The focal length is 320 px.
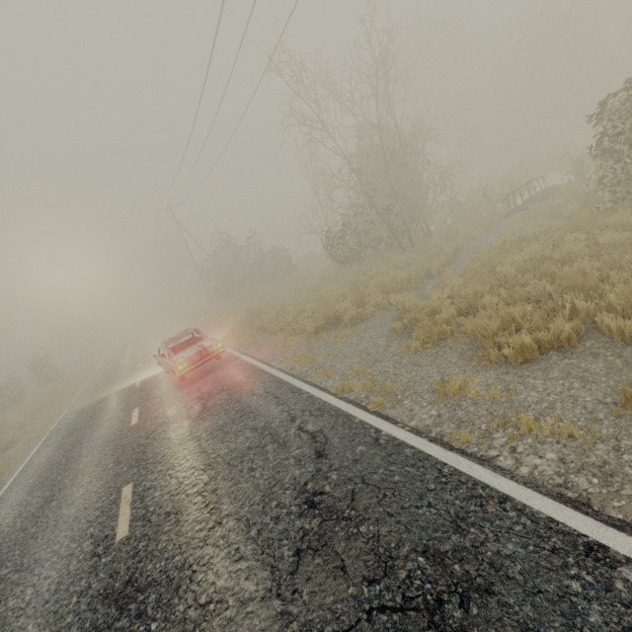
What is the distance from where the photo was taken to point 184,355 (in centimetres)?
1043

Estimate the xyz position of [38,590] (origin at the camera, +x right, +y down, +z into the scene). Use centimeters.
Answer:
(-365, 360, 415)

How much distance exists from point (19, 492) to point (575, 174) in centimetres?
2381

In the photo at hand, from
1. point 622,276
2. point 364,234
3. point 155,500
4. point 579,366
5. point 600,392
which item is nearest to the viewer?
point 600,392

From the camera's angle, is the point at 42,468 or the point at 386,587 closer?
the point at 386,587

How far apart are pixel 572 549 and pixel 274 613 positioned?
2.39 meters

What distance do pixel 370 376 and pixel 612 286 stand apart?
4.64 meters

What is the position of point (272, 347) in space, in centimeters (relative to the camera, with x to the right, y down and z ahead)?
(-157, 111, 1128)

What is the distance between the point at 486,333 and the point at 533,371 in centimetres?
89

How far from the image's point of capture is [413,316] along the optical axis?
25.5 feet

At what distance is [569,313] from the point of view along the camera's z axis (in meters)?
5.48

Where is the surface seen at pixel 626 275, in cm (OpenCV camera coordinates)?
(567, -75, 577)

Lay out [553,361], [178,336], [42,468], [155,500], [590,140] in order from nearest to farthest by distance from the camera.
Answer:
[553,361], [155,500], [42,468], [178,336], [590,140]

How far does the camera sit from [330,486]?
377 cm

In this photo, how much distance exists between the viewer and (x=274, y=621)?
2604mm

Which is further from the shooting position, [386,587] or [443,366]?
[443,366]

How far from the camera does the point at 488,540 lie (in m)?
2.57

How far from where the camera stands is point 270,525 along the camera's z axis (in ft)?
11.7

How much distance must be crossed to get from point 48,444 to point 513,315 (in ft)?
46.9

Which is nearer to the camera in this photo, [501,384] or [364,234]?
[501,384]

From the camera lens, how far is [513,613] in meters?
2.09
